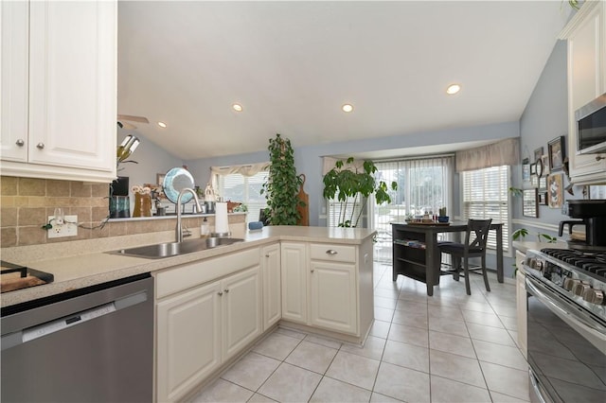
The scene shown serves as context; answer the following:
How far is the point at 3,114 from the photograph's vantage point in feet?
3.20

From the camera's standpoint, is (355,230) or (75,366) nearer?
(75,366)

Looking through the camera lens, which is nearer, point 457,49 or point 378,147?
point 457,49

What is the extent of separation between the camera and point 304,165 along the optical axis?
4.91m

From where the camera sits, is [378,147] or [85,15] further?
[378,147]

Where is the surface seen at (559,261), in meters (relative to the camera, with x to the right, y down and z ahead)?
(1.20, 0.28, 1.20)

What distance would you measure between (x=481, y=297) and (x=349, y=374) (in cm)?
230

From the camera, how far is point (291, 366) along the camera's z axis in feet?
5.90

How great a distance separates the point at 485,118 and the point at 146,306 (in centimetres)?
430

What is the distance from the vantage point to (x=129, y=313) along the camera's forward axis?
1112 mm

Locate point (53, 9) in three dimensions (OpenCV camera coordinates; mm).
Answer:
(-1082, -831, 1110)

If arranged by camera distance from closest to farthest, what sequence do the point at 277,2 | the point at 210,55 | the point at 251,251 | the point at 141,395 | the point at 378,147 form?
the point at 141,395 < the point at 251,251 < the point at 277,2 < the point at 210,55 < the point at 378,147

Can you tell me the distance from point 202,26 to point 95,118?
209 cm

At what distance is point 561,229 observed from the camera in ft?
5.57

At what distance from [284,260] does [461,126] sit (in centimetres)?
331

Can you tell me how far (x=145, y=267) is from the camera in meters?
1.20

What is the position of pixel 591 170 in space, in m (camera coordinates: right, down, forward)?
(1.58, -0.17, 1.41)

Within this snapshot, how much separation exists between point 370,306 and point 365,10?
2744 millimetres

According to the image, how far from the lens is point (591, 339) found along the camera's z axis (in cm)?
96

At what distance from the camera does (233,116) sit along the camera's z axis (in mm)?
4387

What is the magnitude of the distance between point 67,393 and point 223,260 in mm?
865

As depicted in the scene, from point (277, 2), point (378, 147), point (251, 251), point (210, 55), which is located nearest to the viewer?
point (251, 251)

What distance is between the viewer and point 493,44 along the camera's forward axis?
2.54 m
